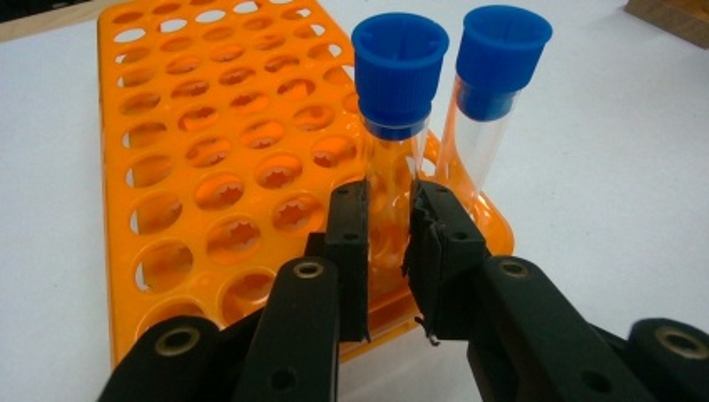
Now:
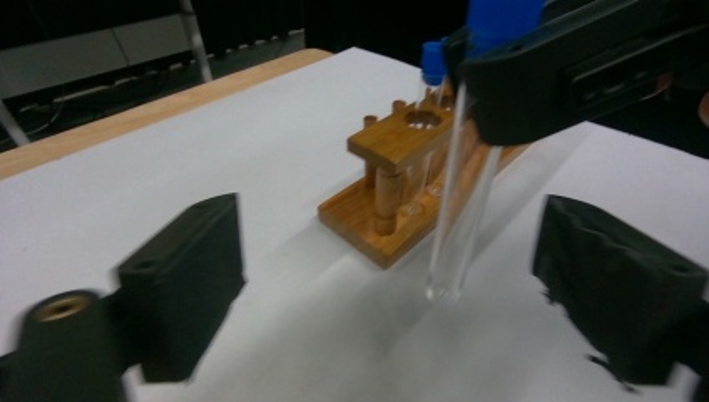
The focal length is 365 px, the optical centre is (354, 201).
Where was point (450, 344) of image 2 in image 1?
out of view
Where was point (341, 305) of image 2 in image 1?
[668, 65]
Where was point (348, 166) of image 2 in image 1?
out of view
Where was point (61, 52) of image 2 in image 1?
out of view
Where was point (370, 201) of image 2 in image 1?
out of view
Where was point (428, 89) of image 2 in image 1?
out of view
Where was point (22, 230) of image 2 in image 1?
out of view
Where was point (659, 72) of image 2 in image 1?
out of view
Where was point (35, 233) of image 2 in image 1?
out of view
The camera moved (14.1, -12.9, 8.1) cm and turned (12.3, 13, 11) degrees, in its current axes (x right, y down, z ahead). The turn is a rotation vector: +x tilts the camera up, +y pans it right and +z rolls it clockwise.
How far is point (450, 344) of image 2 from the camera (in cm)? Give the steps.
Same point in image 1: out of view, so can't triangulate
Depth by eye ≈ 20.1 cm
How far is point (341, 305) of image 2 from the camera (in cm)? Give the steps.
Same point in image 1: (668, 65)
Lens distortion: small
Without the rotation = (668, 65) rotated by (-12.3, -13, -11) degrees = (515, 122)
Shift in y = 122 - 305 = -183 px
Pixels from centre = 122 - 201 = -79 px
Depth = (focal length × move down - pixels from centre × move ahead) / shift = (365 × (-12.9) - (-79) × 8.1) / (-183) = (-4708.5 - (-639.9)) / (-183) = -4068.6 / (-183) = 22.2 cm
